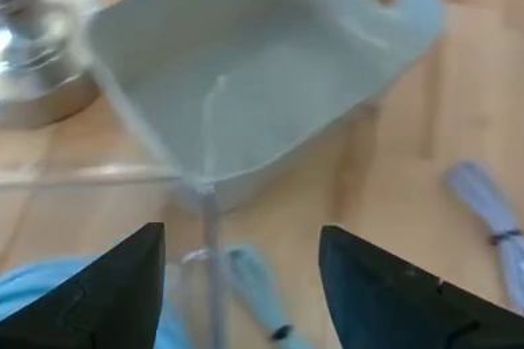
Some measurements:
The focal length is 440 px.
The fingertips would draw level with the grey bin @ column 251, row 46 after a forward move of 26.6 centimetres.
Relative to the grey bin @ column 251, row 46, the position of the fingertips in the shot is lower.
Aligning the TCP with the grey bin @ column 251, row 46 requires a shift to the right.
